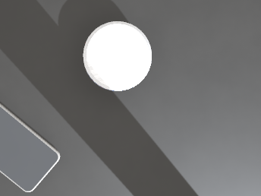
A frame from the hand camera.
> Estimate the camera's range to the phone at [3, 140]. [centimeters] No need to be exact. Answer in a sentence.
The phone at [3, 140] is at a depth of 38 cm.
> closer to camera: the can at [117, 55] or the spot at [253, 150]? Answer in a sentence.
Looking at the can at [117, 55] and the spot at [253, 150], what sits nearer the lens is the can at [117, 55].
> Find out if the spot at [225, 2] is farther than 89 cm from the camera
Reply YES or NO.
NO
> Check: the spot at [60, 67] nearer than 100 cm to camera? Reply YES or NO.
YES
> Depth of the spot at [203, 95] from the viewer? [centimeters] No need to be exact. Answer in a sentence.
The distance from the camera to the spot at [203, 95] is 42 cm.
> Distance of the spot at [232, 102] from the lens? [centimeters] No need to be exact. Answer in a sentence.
Judging by eye, the spot at [232, 102] is 43 cm from the camera.
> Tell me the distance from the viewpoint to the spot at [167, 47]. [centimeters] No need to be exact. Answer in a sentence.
From the viewpoint of this photo, the spot at [167, 47] is 41 cm away.
